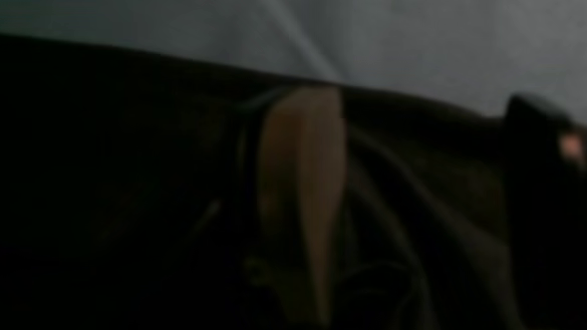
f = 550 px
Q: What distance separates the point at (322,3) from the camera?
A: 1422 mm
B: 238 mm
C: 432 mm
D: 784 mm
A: B
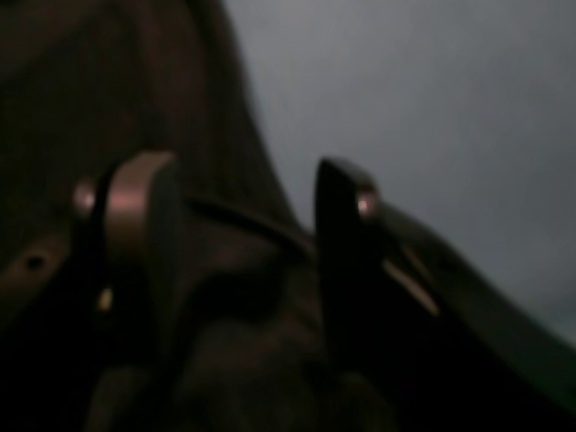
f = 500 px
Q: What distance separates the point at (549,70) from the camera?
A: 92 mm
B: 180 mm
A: B
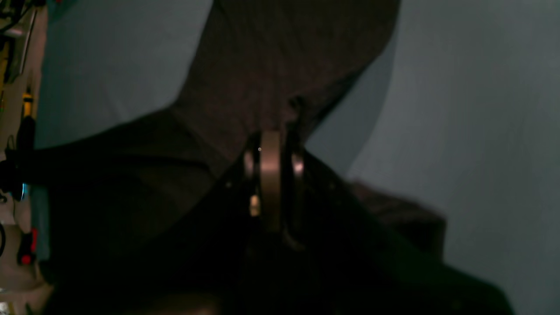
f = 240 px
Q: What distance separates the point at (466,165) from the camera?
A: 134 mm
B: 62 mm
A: A
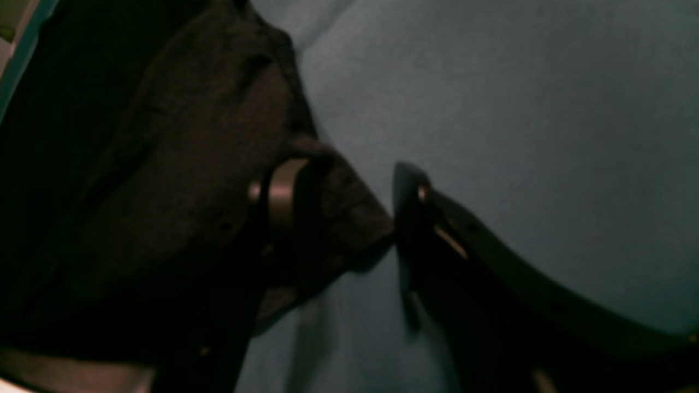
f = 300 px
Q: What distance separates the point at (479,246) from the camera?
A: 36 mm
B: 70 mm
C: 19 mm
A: B
